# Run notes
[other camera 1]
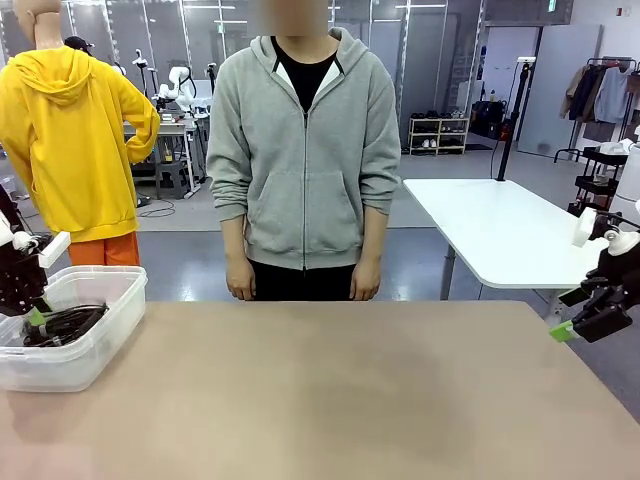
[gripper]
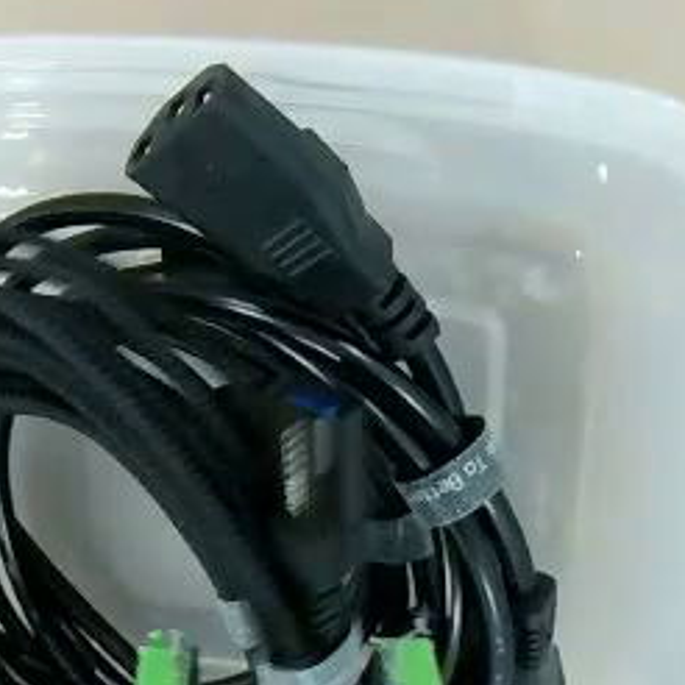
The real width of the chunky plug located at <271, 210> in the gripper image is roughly 2.3 cm.
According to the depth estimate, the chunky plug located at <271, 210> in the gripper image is 15.3 cm from the camera.
